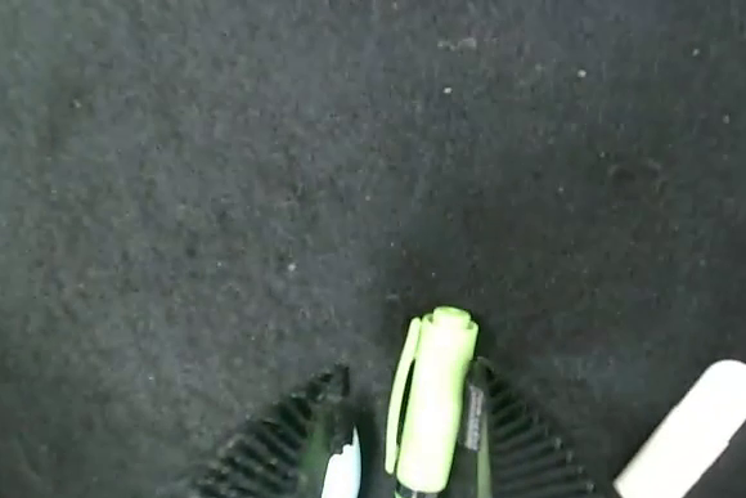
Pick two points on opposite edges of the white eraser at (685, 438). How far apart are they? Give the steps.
Real size ≈ 1.4 cm
Edges: (664, 420), (714, 462)
Size in the image = √((714 − 664)² + (462 − 420)²) = 65 px
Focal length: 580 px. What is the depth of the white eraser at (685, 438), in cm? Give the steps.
Depth = focal length × real size ÷ size in the image = 580 × 1.4 ÷ 65 = 12.5 cm
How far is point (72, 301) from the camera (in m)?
0.138
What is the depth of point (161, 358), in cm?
14.1
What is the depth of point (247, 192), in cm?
12.6
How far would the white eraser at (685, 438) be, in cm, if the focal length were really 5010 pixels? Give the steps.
Depth = focal length × real size ÷ size in the image = 5010 × 1.4 ÷ 65 = 107.9 cm
